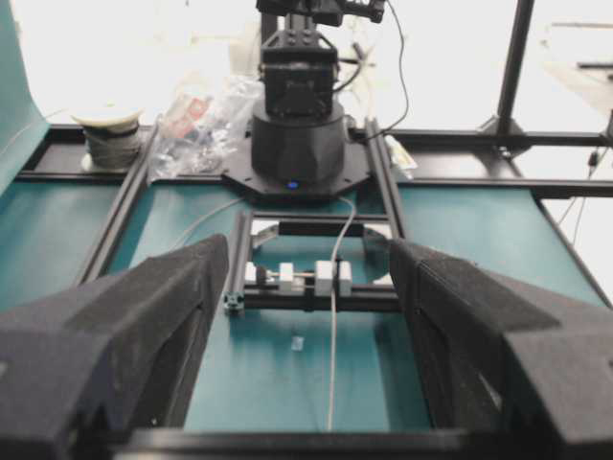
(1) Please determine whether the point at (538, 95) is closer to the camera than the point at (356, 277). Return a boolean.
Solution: false
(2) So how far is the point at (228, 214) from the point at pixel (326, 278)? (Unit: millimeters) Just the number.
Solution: 230
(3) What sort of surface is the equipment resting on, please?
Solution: A teal tabletop with black metal bars
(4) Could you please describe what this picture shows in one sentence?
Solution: Between two dark gripper fingers, a teal work surface with black metal bars holds a dark robot-like device on a round base, with a spool, a clear plastic bag and some thin cables nearby.
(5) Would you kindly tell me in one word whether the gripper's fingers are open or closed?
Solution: Open
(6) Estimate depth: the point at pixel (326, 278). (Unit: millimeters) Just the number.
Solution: 559
